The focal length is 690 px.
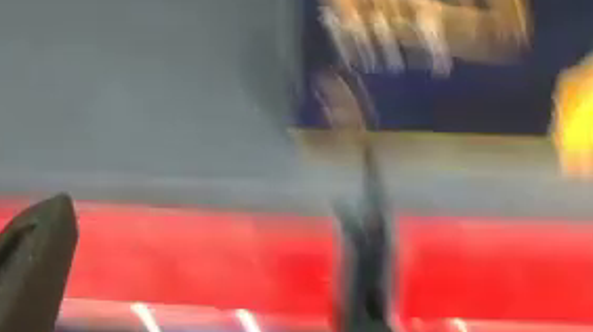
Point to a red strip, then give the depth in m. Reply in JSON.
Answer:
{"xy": [259, 263], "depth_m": 0.228}

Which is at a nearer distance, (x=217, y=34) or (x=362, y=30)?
(x=362, y=30)

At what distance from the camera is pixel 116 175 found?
9.25 inches

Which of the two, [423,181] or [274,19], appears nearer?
[423,181]

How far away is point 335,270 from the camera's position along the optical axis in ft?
0.745

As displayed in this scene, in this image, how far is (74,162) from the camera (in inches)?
9.42

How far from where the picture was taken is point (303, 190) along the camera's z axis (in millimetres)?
227

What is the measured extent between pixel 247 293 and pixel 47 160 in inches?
3.28

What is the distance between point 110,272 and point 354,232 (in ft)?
0.278

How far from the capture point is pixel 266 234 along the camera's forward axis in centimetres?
22.5

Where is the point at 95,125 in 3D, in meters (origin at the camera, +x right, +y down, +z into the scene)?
(-0.073, -0.014, 0.254)

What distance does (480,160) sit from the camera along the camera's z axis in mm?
234

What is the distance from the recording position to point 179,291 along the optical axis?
0.235 meters

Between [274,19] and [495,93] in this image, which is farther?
[274,19]

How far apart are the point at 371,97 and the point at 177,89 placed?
8.2cm

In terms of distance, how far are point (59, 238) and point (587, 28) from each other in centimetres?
15.9

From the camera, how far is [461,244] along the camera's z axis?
223 millimetres

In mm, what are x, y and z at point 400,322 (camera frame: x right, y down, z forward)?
(35, 53, 227)
